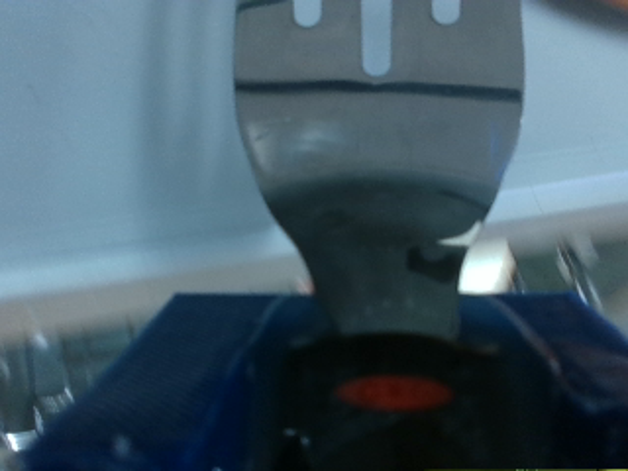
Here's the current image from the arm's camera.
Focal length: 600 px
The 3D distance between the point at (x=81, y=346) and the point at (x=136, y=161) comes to 0.12 metres.
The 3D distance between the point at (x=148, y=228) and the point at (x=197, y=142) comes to 0.03 metres.
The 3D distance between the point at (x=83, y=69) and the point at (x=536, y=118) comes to 0.14 metres.
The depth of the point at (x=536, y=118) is 0.19 metres.
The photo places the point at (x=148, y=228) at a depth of 0.16 metres.
